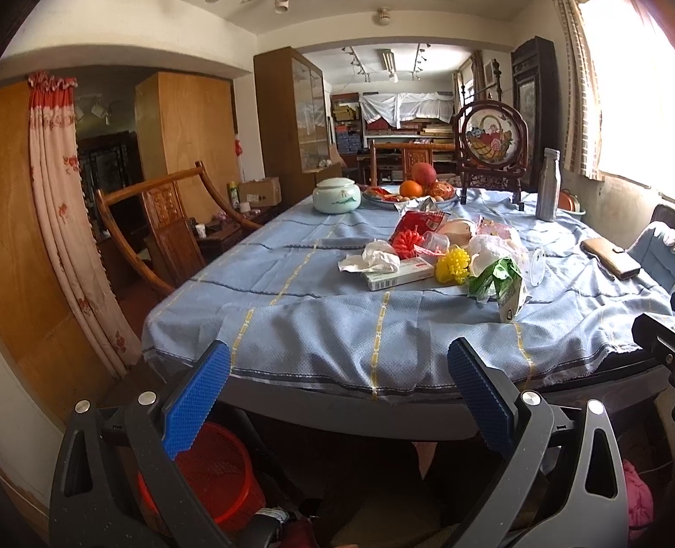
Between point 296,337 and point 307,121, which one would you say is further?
point 307,121

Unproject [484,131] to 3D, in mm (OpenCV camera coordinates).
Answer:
(479, -460, 682)

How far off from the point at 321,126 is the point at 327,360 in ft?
10.90

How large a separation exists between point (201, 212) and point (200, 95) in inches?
42.37

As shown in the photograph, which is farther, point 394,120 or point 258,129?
point 394,120

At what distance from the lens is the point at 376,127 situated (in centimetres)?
478.0

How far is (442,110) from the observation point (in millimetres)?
4248

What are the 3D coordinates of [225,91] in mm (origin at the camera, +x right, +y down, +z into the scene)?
(-1109, -1784, 2005)

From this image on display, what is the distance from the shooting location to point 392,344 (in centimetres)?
25.3

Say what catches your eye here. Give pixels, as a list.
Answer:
- red basket (218,470)

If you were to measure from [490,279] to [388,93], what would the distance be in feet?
18.11

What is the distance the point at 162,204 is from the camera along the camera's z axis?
31.49 inches

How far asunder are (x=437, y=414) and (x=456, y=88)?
209.89 inches

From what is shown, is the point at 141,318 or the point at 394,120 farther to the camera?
the point at 394,120

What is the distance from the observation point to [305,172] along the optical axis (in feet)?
8.30

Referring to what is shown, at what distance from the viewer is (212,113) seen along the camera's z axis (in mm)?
1928

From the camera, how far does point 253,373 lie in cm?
23.8

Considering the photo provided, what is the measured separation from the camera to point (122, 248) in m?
0.58
